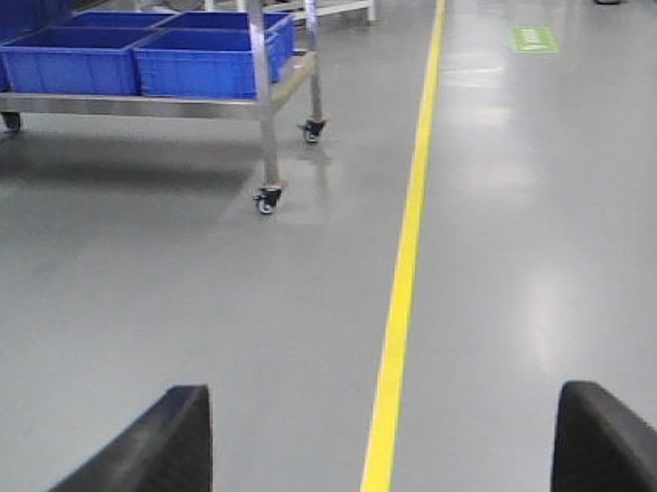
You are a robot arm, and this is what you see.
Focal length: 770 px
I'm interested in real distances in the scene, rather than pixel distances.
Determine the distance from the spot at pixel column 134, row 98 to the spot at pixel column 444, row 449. About 164.3cm.
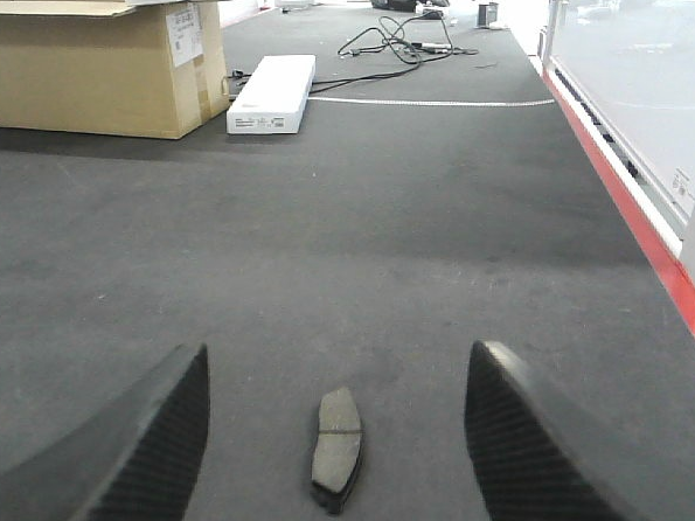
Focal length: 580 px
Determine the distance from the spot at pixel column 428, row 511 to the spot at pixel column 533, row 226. About 46.6cm.
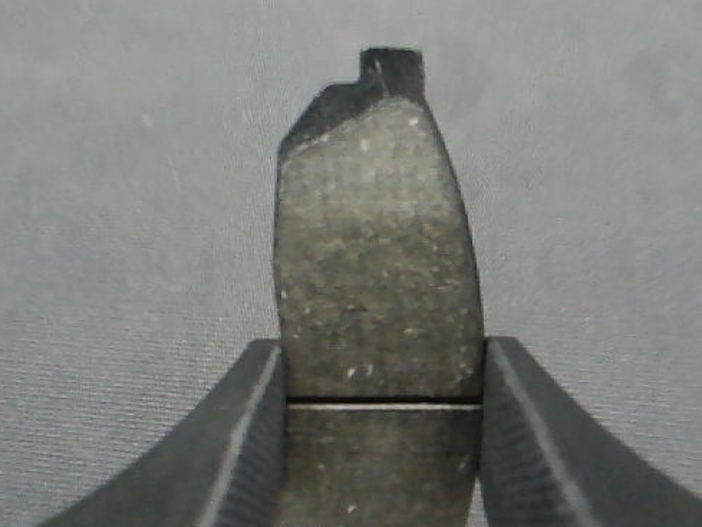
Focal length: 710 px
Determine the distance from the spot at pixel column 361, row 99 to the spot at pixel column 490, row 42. About 29.6cm.
